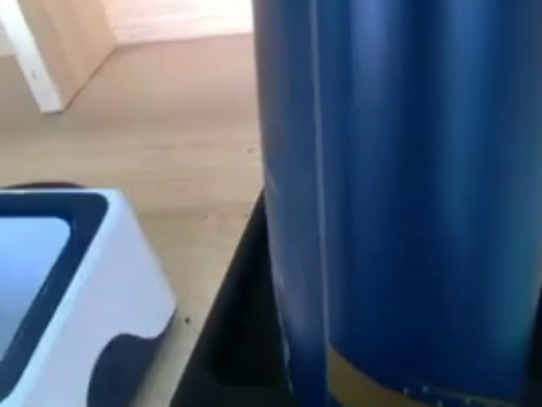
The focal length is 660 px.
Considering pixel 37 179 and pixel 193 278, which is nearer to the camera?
pixel 193 278

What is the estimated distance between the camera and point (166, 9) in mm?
515

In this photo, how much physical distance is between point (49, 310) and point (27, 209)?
0.184 ft

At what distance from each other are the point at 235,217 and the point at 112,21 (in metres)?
0.271

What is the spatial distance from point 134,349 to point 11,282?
0.165 ft

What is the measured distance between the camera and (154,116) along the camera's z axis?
1.432 feet

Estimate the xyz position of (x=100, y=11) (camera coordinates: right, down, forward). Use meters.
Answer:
(-0.131, -0.149, 0.525)

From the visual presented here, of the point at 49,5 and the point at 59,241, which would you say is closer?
the point at 59,241

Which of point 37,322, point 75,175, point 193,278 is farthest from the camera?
point 75,175

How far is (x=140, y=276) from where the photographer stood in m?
0.260

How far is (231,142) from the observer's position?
39.0cm

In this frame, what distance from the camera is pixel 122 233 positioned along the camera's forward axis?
0.820 feet

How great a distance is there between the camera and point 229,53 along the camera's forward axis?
483 mm

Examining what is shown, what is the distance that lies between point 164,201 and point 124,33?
0.230m

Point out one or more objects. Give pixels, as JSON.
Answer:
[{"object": "dark blue packet", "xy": [423, 110]}]

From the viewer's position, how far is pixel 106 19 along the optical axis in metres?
0.531

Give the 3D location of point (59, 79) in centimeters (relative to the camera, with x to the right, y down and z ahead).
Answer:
(-14.7, -8.6, 47.7)

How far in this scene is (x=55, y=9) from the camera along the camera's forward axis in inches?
18.71
